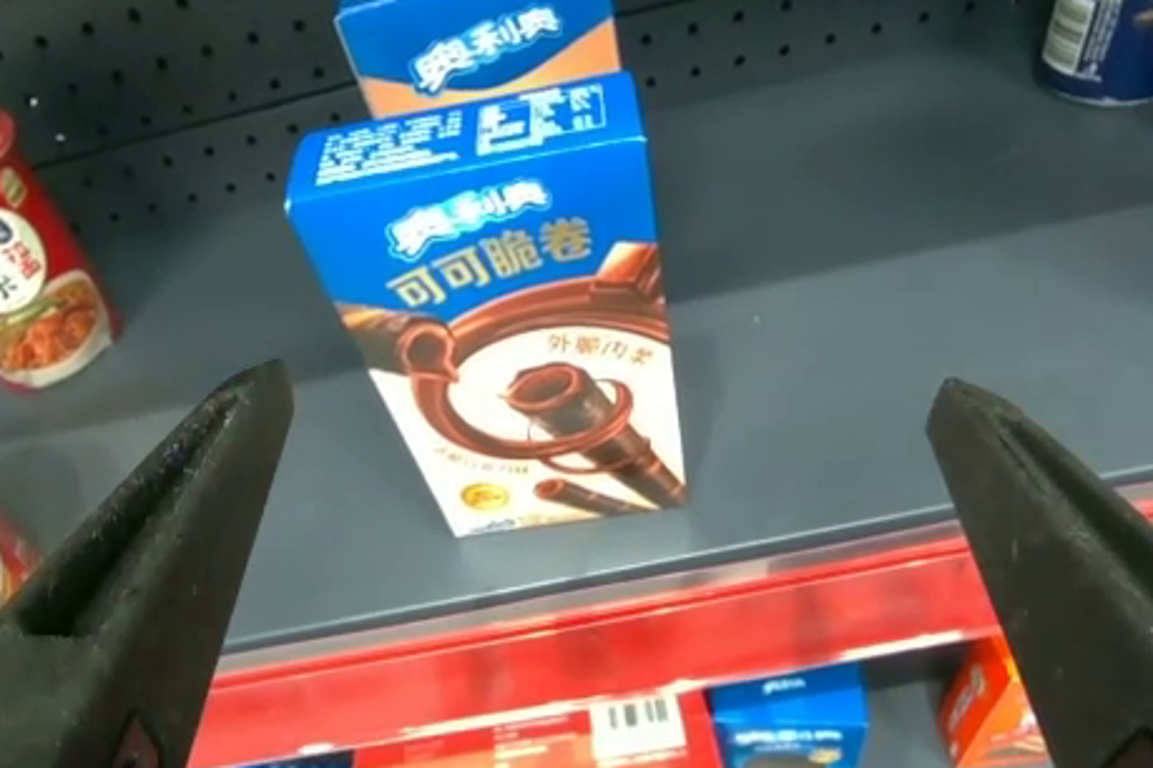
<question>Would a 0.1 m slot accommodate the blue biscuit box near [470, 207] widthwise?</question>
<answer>yes</answer>
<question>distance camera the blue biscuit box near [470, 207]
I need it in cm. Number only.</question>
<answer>19.6</answer>
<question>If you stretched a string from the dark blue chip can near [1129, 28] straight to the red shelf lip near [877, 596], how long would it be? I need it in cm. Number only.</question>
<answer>29.0</answer>
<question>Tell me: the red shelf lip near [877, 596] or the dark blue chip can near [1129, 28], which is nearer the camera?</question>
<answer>red shelf lip</answer>
